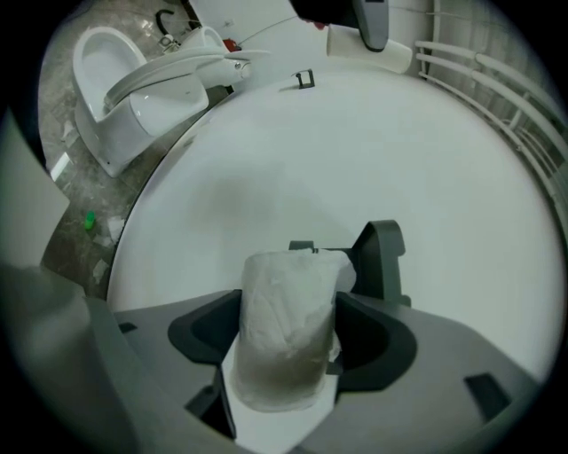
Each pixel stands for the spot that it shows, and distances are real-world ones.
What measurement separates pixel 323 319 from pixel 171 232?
0.38 meters

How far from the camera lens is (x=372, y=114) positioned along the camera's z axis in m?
0.31

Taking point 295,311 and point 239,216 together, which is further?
point 239,216

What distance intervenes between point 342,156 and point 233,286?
0.32 m

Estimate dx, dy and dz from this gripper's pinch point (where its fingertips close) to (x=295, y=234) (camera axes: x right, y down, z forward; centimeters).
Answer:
(2.1, -4.0, 10.0)

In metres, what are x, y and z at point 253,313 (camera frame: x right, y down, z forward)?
(-0.020, 0.054, 0.073)

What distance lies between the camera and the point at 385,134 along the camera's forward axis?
0.26m

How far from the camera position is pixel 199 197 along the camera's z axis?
303mm

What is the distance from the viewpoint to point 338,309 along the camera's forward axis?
0.07 m

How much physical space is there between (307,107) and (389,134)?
11.74 inches

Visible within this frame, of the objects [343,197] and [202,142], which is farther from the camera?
[202,142]

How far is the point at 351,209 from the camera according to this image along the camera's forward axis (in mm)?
199

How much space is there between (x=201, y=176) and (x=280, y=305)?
0.41 meters

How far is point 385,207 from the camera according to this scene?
183 millimetres

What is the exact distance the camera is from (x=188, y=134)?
59.7 cm

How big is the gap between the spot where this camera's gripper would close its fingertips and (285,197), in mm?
170

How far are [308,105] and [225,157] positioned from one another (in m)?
0.36

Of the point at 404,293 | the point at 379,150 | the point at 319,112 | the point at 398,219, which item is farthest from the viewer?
the point at 319,112

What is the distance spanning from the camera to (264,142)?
33.1 centimetres

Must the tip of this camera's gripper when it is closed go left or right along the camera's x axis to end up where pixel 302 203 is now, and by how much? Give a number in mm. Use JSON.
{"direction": "right", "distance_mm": 35}

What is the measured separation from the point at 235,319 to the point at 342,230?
0.564 ft

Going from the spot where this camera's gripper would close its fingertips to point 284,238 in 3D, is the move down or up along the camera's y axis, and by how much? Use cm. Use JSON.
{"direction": "up", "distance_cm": 3.3}

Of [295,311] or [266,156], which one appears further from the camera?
[266,156]

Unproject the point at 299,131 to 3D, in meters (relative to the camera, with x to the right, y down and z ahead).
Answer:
(0.036, -0.258, 0.320)

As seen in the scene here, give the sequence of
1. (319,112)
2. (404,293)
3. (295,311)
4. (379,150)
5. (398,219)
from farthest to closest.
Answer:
(319,112) > (379,150) > (398,219) > (404,293) > (295,311)

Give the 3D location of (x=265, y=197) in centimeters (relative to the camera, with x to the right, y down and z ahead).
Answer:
(-3.9, -5.5, 25.1)

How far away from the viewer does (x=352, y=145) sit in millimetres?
262
